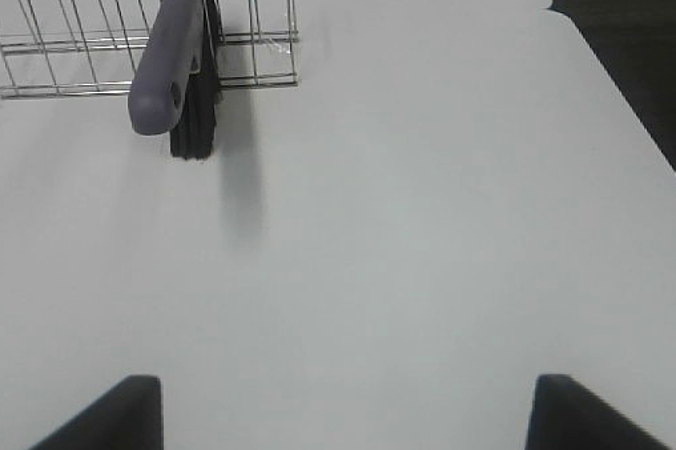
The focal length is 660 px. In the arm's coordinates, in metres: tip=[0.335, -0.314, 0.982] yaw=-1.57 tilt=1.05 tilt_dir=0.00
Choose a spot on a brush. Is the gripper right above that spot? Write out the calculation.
Brush: at (177, 51)
Spot straight below the gripper: below the image
Offset right in the image ≈ -0.105 m
Offset up in the image ≈ 0.334 m
Image right, in the arm's axes = (cos(yaw), sin(yaw)) = (cos(-1.57), sin(-1.57)) = (0.001, -1.000)
Image up, in the arm's axes = (-sin(yaw), cos(yaw)) = (1.000, 0.001)
Move = offset right × image right + offset up × image up = -0.105 × (0.001, -1.000) + 0.334 × (1.000, 0.001) = (0.334, 0.105) m
Target = tip + move = (0.335, -0.314) + (0.334, 0.105) = (0.669, -0.209) m
Distance to move = √(0.334² + 0.105²) = 0.350 m
Lined up (within 0.02 m)? 0.350 ≥ 0.02, so no
